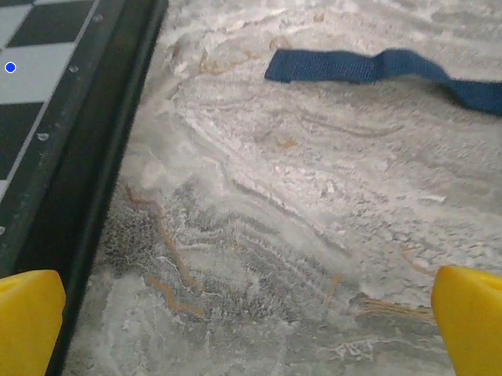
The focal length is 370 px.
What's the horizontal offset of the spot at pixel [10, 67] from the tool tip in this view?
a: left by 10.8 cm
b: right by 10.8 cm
a
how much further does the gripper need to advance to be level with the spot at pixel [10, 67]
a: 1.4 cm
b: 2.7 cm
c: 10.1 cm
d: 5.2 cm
c
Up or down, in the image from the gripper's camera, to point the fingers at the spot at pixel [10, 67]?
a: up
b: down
a
